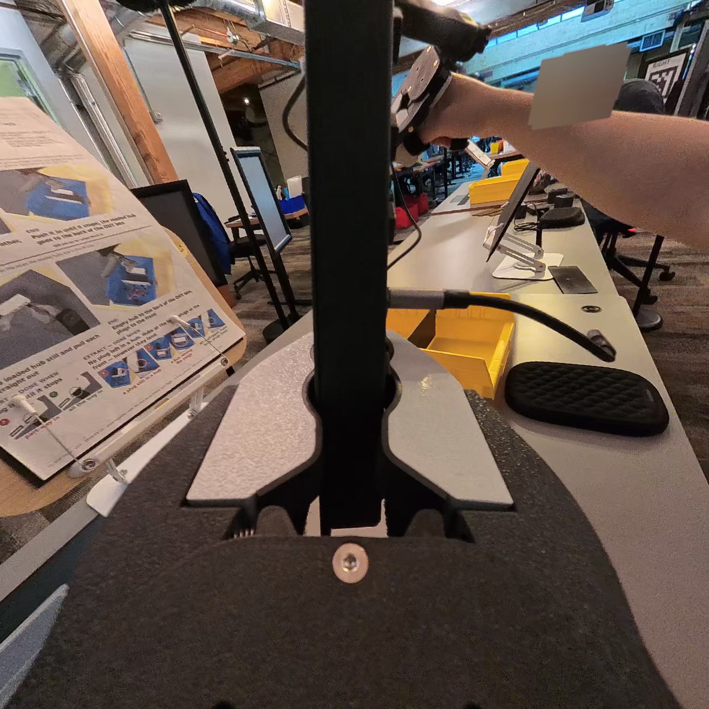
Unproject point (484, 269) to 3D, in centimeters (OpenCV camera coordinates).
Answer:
(43.9, -28.8, 100.6)

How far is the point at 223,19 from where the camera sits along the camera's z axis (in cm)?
413.4

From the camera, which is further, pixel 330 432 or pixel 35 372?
pixel 35 372

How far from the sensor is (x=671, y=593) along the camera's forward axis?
25.1 centimetres

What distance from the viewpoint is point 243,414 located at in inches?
3.26

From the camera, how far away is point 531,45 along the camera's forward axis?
4.824 meters

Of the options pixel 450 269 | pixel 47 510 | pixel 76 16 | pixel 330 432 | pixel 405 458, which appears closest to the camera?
pixel 405 458

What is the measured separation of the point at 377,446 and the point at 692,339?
216.6 cm

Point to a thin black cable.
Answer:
(420, 233)

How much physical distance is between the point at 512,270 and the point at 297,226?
78.42 inches

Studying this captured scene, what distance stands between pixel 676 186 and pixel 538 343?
313mm

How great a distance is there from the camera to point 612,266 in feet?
6.381

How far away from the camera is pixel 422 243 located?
1.403m

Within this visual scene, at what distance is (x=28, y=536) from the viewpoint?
1288 millimetres

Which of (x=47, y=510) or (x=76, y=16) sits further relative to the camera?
(x=76, y=16)

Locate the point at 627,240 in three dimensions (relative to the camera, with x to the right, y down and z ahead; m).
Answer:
(2.372, -0.988, 2.587)

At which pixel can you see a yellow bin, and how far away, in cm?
(464,345), 60.5 cm

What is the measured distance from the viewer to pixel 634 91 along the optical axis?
4.662ft

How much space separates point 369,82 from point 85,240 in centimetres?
44.8

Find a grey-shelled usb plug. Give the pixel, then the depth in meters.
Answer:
(416,299), 0.110 meters

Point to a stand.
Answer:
(525, 256)

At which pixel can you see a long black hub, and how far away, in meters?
(349, 191), 0.077 meters

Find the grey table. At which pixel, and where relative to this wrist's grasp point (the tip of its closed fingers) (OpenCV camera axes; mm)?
(594,499), offset (262, 165, 179)
